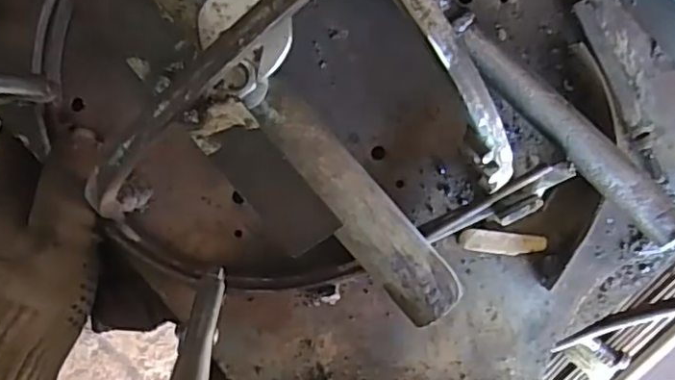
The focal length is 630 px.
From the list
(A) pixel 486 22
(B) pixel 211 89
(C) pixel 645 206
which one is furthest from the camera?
(A) pixel 486 22

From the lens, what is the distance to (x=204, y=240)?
341 millimetres

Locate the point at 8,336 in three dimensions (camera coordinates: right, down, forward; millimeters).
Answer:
(-153, 68, 293)

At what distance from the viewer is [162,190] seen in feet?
1.108

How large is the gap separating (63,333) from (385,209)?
16.9 cm

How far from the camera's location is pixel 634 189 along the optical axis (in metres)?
0.306

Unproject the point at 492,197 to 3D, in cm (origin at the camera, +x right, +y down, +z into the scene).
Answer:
(7.8, 0.4, 31.4)

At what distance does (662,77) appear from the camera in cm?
33.9

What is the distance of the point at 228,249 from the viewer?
34.5 cm

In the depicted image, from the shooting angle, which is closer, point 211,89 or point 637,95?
point 211,89

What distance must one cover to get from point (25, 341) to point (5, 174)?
0.296ft

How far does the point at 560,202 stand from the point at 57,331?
27.0 centimetres

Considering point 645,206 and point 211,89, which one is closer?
point 211,89

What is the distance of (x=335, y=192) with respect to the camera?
29.3 cm

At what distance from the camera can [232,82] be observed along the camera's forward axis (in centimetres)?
26.8

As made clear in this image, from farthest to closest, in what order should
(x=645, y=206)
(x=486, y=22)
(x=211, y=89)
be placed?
(x=486, y=22) → (x=645, y=206) → (x=211, y=89)

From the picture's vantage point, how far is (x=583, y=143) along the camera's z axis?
30.6cm

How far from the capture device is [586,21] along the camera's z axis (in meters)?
0.327

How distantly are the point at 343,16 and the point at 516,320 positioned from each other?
193 mm

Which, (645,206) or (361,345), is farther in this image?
(361,345)

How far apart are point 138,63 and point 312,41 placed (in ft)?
0.388

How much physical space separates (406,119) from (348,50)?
0.159 feet

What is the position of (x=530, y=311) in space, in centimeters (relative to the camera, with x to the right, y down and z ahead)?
(10.9, 6.8, 34.8)
